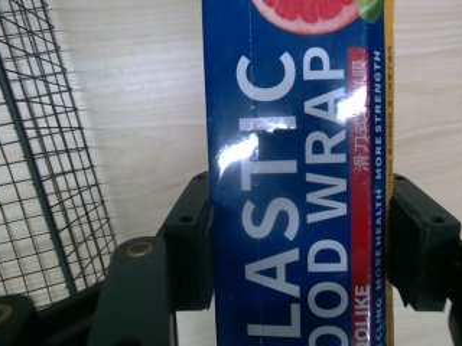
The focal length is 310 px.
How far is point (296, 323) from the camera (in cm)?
8.1
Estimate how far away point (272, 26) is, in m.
0.076
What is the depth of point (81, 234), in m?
0.225
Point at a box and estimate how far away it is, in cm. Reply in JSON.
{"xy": [299, 173], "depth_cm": 7.9}
